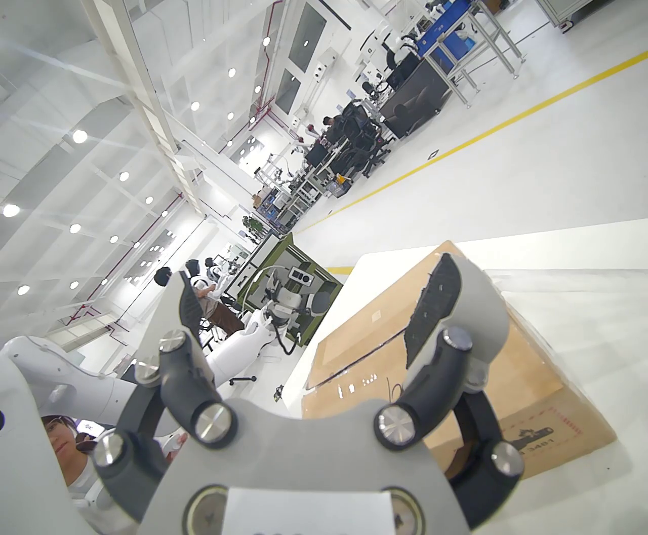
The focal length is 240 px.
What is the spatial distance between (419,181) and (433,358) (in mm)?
2952

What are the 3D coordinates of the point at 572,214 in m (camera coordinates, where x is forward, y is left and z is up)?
(1.045, -1.215, 0.205)

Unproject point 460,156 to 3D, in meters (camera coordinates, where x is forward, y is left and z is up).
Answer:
(2.260, -1.398, 0.977)

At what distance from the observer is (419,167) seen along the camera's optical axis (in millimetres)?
2838

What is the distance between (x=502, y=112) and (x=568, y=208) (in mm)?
1623

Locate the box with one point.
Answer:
(517,385)

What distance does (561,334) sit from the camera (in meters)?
0.302

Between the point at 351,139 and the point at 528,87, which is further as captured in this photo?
the point at 351,139

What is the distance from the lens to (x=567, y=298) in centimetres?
32.0

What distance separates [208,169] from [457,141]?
4.800 meters

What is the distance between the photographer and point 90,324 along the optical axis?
5.091m

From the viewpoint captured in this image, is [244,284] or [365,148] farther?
[365,148]

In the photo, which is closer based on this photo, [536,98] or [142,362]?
[142,362]

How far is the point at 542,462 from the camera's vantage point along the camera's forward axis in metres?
0.218

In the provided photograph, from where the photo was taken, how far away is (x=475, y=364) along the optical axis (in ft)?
0.237

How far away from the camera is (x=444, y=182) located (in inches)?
87.29

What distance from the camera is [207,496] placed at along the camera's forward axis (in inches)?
1.72

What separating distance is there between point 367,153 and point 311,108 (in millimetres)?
2485
